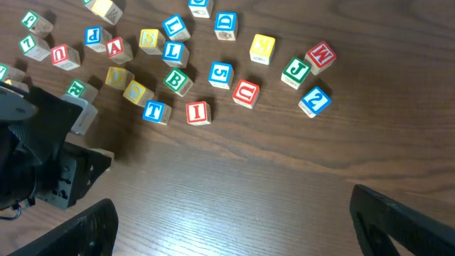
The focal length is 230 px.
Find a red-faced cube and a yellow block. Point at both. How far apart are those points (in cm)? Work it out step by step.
Red-faced cube: at (197, 111), depth ≈ 33.6 cm
Yellow block: at (263, 45), depth ≈ 33.1 cm
Gap in the image plane ≈ 13.3 cm
Depth gap = 33.6 − 33.1 = 0.5 cm
Distance = √(gap in the image plane² + depth gap²) = √(13.3² + 0.5²) = 13.3 cm
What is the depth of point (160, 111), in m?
0.34
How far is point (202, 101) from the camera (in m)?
0.34
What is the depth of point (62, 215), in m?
0.39
